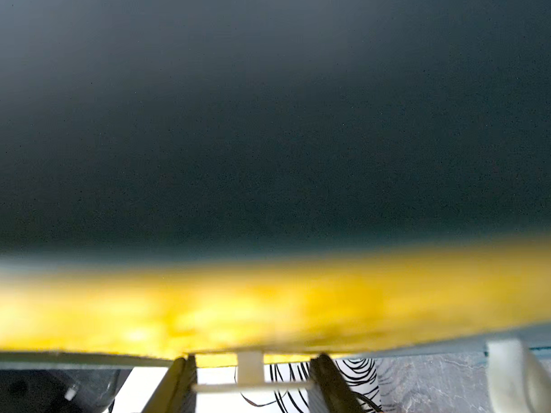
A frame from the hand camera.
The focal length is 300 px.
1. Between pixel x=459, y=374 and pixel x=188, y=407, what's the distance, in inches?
Roughly 12.9 in.
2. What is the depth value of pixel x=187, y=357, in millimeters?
Roughly 90 mm.
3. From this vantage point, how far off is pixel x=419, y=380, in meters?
Roughly 0.400 m.
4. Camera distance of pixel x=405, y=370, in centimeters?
Roughly 44.0 cm.
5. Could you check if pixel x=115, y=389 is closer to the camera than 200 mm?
Yes.
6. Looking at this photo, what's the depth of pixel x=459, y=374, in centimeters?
Roughly 31.6 cm.
